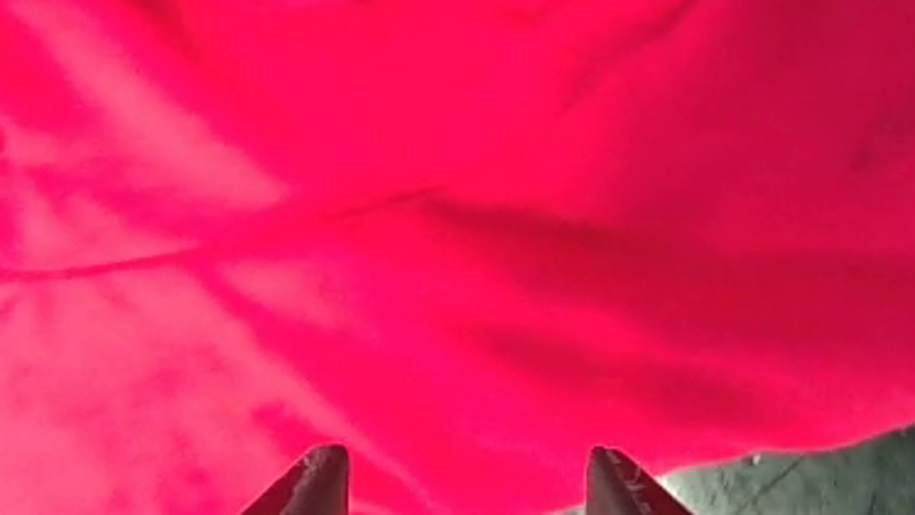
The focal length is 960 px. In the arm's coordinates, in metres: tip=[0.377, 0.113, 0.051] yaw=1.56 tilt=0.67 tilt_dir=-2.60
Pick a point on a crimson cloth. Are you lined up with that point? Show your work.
Crimson cloth: pixel (180, 118)
Where the gripper would land if lowered vertically: (535, 401)
Error right in the picture ≈ -0.070 m
Error up in the picture ≈ 0.050 m
Picture right, in the arm's axes = (cos(yaw), sin(yaw)) = (cos(1.56), sin(1.56)) = (0.011, 1.000)
Picture up, in the arm's axes = (-sin(yaw), cos(yaw)) = (-1.000, 0.011)
Move = error right · picture right + error up · picture up = -0.070 · (0.011, 1.000) + 0.050 · (-1.000, 0.011) = (-0.051, -0.069) m
New position = tip + move = (0.377, 0.113) + (-0.051, -0.069) = (0.326, 0.044) m
Distance to move = √((-0.051)² + (-0.069)²) = 0.086 m
Lined up (within 0.02 m)? 0.086 ≥ 0.02, so no
